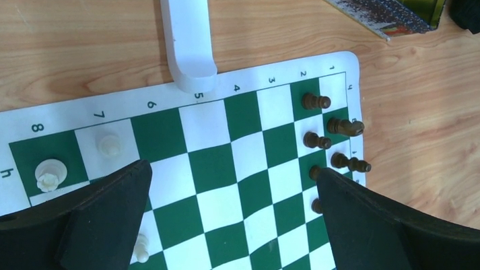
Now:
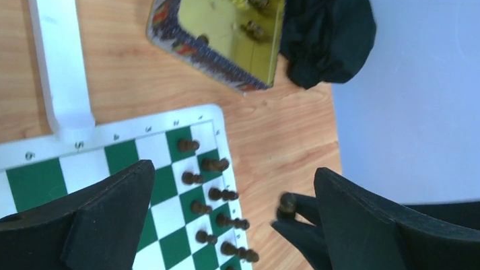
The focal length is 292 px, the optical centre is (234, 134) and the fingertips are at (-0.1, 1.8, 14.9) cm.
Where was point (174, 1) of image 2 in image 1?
out of view
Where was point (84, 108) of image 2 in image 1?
[205, 53]
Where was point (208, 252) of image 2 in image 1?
[322, 222]
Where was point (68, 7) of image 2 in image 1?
out of view
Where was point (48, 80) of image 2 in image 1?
[169, 20]
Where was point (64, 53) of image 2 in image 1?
out of view
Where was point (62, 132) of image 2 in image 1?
[183, 80]
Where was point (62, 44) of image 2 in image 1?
out of view
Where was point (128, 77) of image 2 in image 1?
[254, 16]
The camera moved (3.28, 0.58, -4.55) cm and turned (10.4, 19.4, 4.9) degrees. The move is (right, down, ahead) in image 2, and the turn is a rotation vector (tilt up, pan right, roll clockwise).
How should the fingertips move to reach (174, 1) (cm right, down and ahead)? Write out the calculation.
In image 1: out of view, so can't triangulate
Estimated depth ≈ 28.5 cm
Right of the camera = (x − centre x) × depth ÷ focal length = (174 − 234) × 28.5 ÷ 292 = -5.9 cm
Down from the camera = (y − centre y) × depth ÷ focal length = (1 − 134) × 28.5 ÷ 292 = -13.0 cm
From the fingertips = (right, down, depth) − fingertips = (-5.9, -13.0, 28.5) − (-0.1, 1.8, 14.9) = (-5.8, -14.8, 13.6) cm
Between the fingers? no
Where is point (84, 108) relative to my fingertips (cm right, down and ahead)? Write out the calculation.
In image 1: (205, 53)
Lens distortion: small, but the parallax is too slight for a reliable depth
Estimated depth ≈ 24.4 cm
Right of the camera = (x − centre x) × depth ÷ focal length = (84 − 234) × 24.4 ÷ 292 = -12.5 cm
Down from the camera = (y − centre y) × depth ÷ focal length = (108 − 134) × 24.4 ÷ 292 = -2.2 cm
From the fingertips = (right, down, depth) − fingertips = (-12.5, -2.2, 24.4) − (-0.1, 1.8, 14.9) = (-12.4, -4.0, 9.5) cm
Between the fingers? no
